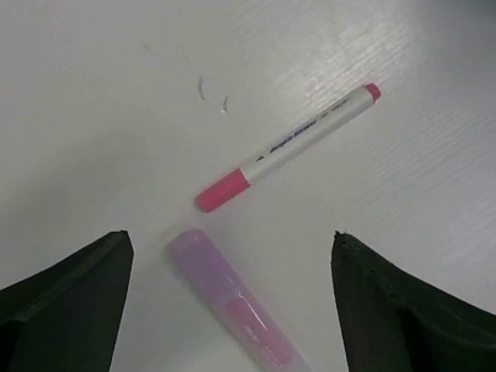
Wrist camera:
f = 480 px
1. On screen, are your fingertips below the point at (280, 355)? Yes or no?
No
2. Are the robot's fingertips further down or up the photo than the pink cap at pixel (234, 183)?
Down
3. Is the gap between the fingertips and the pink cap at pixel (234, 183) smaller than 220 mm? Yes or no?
Yes
